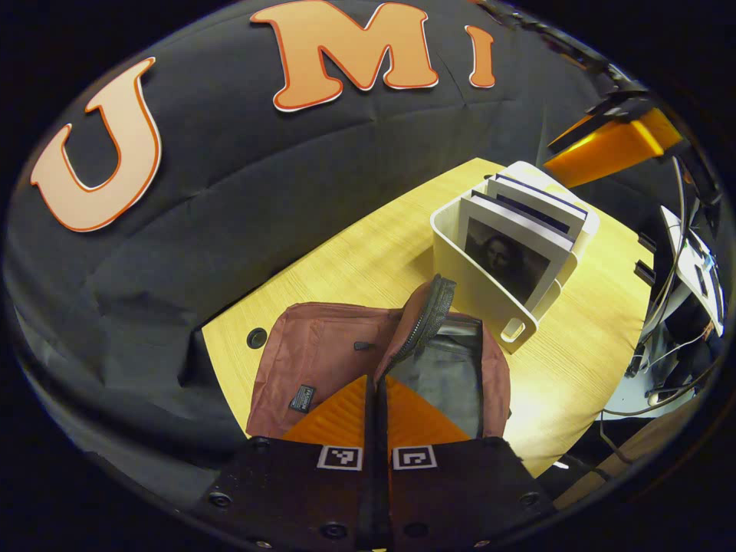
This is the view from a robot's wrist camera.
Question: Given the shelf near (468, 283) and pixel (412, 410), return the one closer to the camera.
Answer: pixel (412, 410)

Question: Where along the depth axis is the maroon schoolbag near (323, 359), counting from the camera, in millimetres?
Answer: around 314 mm

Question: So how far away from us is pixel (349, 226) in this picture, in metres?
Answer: around 0.613 m

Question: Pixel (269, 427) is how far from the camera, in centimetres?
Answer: around 24.4 cm

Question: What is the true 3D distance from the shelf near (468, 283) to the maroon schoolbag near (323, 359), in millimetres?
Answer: around 243 mm

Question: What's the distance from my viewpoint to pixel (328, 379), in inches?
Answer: around 11.8 in

